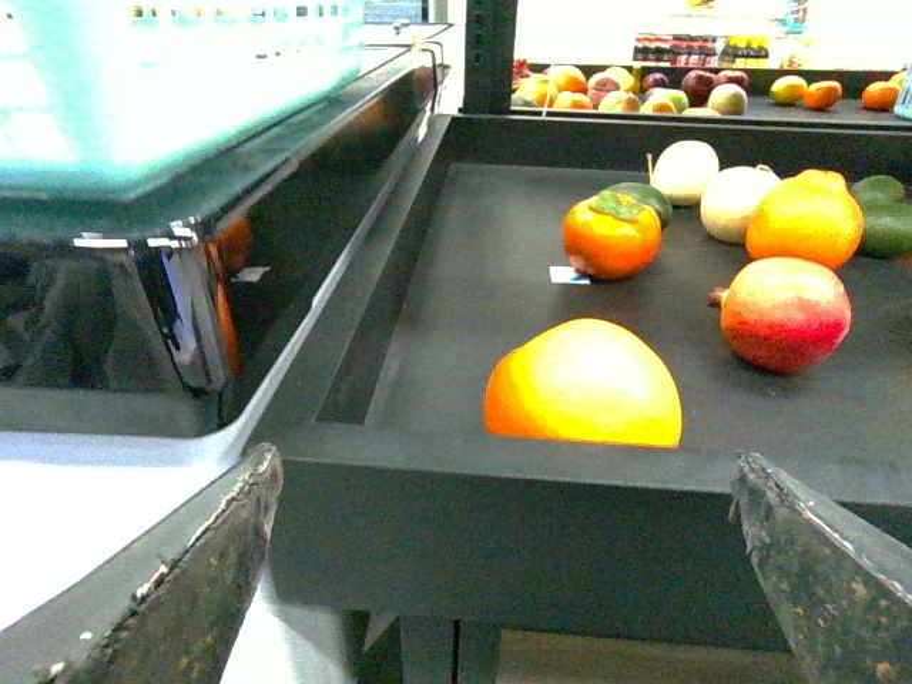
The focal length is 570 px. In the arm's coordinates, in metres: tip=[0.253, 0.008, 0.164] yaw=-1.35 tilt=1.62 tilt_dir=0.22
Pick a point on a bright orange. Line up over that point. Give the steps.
Bright orange: pixel (584, 381)
Going straight down, the gripper lands: below the image
Offset right in the image: about 0.047 m
Offset up in the image: about 0.124 m
Image right, in the arm's axes = (cos(yaw), sin(yaw)) = (cos(-1.35), sin(-1.35)) = (0.219, -0.976)
Image up, in the arm's axes = (-sin(yaw), cos(yaw)) = (0.976, 0.219)
Move = offset right * image right + offset up * image up = 0.047 * (0.219, -0.976) + 0.124 * (0.976, 0.219) = (0.131, -0.019) m
Goal = tip + move = (0.253, 0.008) + (0.131, -0.019) = (0.384, -0.011) m
Distance to move = sqrt(0.131^2 + (-0.019)^2) = 0.132 m
Lined up already (within 0.02 m)? 0.132 >= 0.02, so no
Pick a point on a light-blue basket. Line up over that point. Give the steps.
Light-blue basket: pixel (121, 93)
Going straight down, the gripper lands: below the image
Offset right in the image: about -0.113 m
Offset up in the image: about 0.109 m
Image right, in the arm's axes = (cos(yaw), sin(yaw)) = (cos(-1.35), sin(-1.35)) = (0.219, -0.976)
Image up, in the arm's axes = (-sin(yaw), cos(yaw)) = (0.976, 0.219)
Move = offset right * image right + offset up * image up = -0.113 * (0.219, -0.976) + 0.109 * (0.976, 0.219) = (0.082, 0.134) m
Goal = tip + move = (0.253, 0.008) + (0.082, 0.134) = (0.335, 0.142) m
Distance to move = sqrt(0.082^2 + 0.134^2) = 0.157 m
Lined up already (within 0.02 m)? 0.157 >= 0.02, so no
